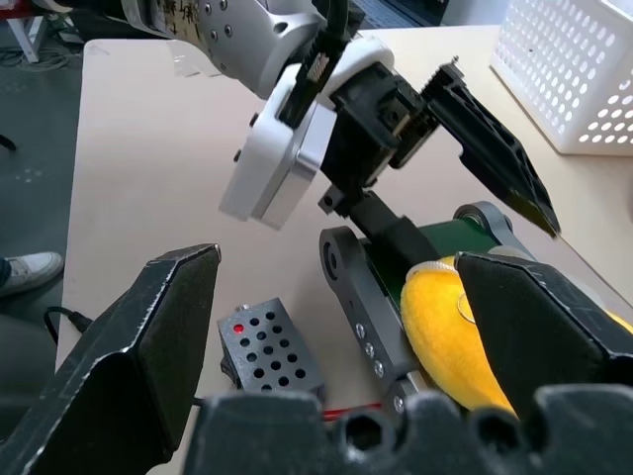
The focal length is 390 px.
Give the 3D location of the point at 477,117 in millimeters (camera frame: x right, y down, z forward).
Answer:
(68, -49, 159)

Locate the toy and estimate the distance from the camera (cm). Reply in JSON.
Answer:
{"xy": [449, 321], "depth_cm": 17.1}

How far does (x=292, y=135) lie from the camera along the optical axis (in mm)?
141

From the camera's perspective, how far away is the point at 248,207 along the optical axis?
0.153m

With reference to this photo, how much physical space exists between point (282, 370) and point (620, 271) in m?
0.294

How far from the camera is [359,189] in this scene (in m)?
0.212

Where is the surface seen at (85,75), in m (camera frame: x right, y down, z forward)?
(-0.262, -0.187, 0.447)

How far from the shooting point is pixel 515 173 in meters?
0.154

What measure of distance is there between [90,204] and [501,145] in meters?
0.299

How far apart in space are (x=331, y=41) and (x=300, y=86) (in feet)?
0.060

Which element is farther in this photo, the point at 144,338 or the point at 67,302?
the point at 67,302

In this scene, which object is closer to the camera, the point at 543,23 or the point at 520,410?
the point at 520,410

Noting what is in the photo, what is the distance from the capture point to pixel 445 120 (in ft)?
0.559

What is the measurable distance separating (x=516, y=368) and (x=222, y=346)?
19.7cm

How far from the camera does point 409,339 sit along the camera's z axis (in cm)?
18.9

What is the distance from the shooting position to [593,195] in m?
0.392

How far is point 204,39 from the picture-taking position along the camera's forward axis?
0.213m

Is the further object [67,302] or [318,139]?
[67,302]
